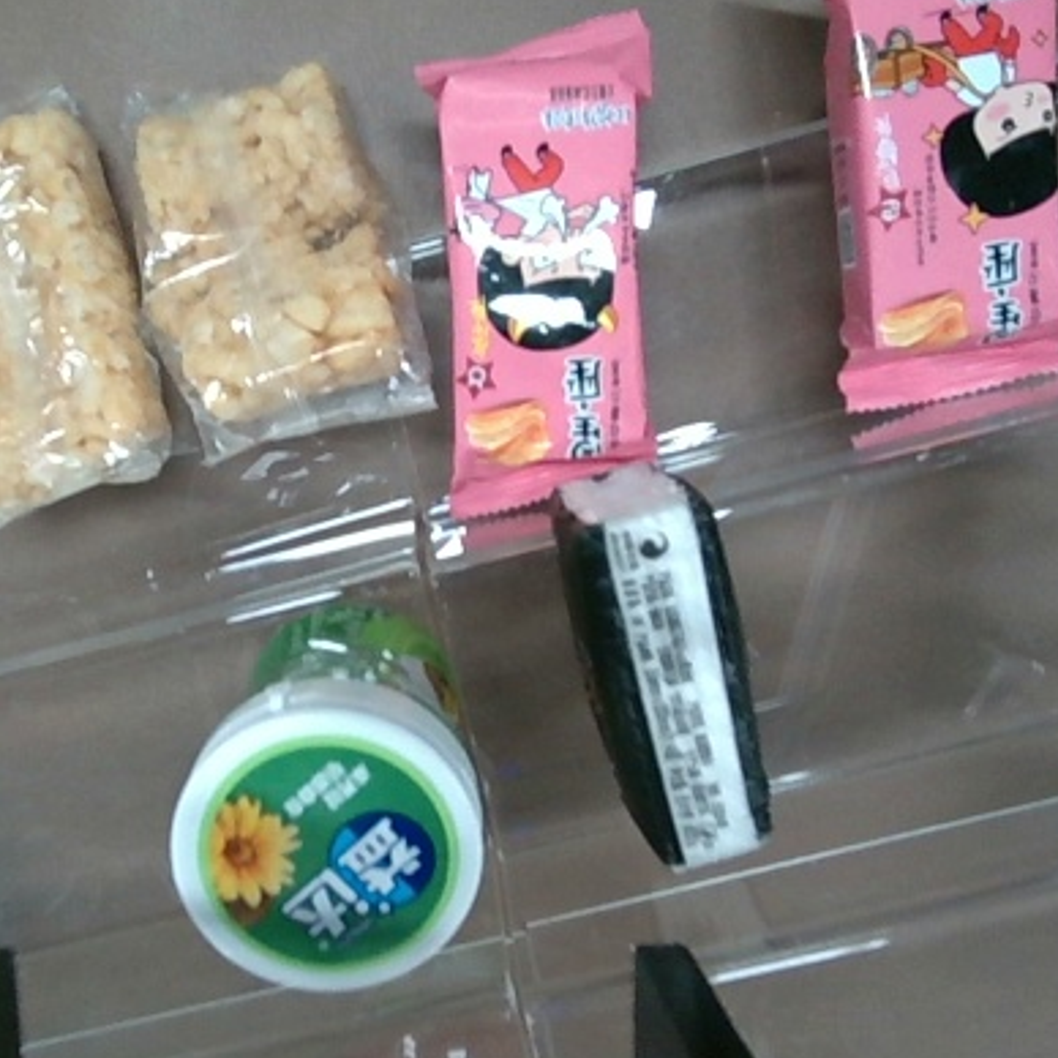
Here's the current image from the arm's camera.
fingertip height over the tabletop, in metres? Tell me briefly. The tips are 0.197m up.
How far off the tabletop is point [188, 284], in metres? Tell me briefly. Its height is 0.039m.
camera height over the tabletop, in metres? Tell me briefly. It's 0.338m up.
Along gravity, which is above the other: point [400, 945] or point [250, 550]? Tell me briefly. It's point [400, 945].
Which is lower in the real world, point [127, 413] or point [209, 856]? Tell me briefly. Point [127, 413] is lower.
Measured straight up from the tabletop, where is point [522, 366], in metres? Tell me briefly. Its height is 0.065m.
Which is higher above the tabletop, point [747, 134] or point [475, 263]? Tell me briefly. It's point [475, 263].
